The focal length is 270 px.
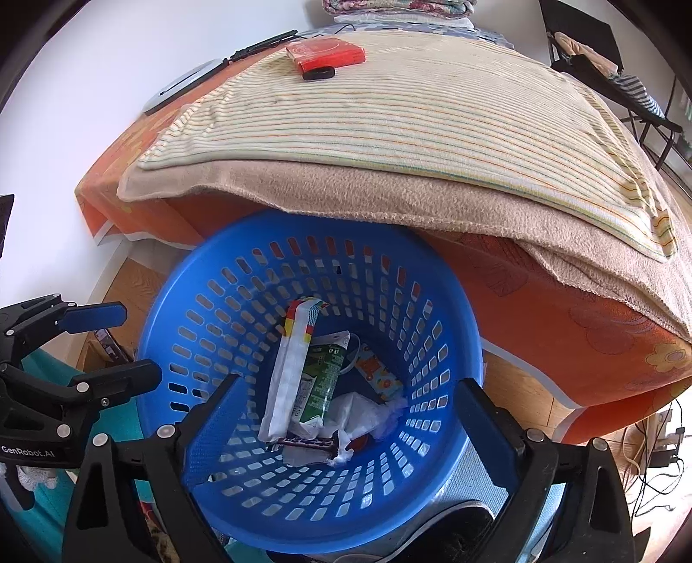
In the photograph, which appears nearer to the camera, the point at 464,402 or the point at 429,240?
the point at 464,402

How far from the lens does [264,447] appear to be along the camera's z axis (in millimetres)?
273

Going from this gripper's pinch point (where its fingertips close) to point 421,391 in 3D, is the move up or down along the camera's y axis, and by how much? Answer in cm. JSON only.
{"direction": "down", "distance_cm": 5.5}

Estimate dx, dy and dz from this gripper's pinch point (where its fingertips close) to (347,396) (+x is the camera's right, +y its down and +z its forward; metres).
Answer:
(-0.002, 0.092, 0.216)

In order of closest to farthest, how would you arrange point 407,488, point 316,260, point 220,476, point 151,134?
point 407,488
point 220,476
point 316,260
point 151,134

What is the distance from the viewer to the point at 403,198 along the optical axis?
0.123 metres

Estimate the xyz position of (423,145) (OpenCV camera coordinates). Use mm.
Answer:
(44, -92, 134)

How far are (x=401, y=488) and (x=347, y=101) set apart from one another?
0.909 ft

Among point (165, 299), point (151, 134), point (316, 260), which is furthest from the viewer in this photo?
point (151, 134)

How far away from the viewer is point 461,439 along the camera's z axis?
0.119 meters

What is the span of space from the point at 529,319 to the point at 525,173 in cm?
11.8

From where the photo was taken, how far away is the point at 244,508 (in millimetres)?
135

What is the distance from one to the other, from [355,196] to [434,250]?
0.224 feet

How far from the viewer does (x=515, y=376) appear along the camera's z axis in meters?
0.353

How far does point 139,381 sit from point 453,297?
7.32 inches

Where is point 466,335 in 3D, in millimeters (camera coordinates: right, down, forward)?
(68, 20, 142)

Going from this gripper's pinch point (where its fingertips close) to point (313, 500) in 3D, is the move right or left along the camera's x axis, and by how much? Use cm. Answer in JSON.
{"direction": "left", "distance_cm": 2.9}

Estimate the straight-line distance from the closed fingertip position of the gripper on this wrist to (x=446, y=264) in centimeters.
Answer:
9.3

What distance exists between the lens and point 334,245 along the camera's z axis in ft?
0.766

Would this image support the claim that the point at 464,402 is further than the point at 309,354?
No

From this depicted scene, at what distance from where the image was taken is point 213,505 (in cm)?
12.1

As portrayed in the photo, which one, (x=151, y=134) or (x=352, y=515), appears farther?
(x=151, y=134)

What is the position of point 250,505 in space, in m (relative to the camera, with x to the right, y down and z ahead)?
(-0.071, 0.149, 0.142)

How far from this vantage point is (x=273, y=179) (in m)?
0.143

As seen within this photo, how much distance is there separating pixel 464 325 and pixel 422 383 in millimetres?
126

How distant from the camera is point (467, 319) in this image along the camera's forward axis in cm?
14.5

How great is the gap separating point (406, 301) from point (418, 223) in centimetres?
11.9
